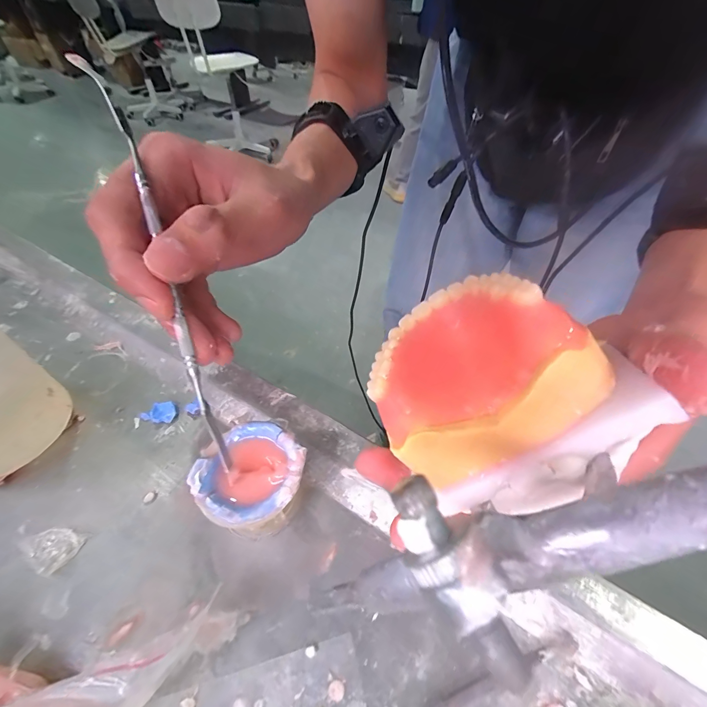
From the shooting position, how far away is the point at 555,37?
0.32 meters

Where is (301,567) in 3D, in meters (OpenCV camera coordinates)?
(-0.023, 0.097, 0.152)

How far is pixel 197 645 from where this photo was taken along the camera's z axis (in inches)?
5.27

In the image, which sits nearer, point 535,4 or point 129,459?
point 129,459

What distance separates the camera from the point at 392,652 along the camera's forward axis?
134mm

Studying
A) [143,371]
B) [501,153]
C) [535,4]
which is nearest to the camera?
[143,371]

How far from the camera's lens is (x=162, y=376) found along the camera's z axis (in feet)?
0.73

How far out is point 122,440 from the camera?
0.629ft

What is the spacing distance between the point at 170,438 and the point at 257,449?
0.230ft

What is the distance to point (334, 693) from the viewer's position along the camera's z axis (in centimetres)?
12.6

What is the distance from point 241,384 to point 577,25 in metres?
0.44

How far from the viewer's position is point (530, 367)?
0.09m

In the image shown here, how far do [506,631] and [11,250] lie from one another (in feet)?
1.50

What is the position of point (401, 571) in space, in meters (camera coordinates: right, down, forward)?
(0.022, 0.098, 0.152)

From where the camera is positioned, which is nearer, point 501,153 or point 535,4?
point 535,4

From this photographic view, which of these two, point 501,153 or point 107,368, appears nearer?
point 107,368

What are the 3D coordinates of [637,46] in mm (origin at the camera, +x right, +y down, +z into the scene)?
(249, -269, 295)

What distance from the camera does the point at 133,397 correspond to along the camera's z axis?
0.21 meters

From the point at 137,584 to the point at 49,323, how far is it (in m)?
0.21

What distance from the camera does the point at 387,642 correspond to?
136mm

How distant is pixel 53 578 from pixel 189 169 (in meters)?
0.19

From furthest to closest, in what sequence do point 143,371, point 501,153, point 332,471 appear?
point 501,153 → point 143,371 → point 332,471

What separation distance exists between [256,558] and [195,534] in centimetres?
3.3
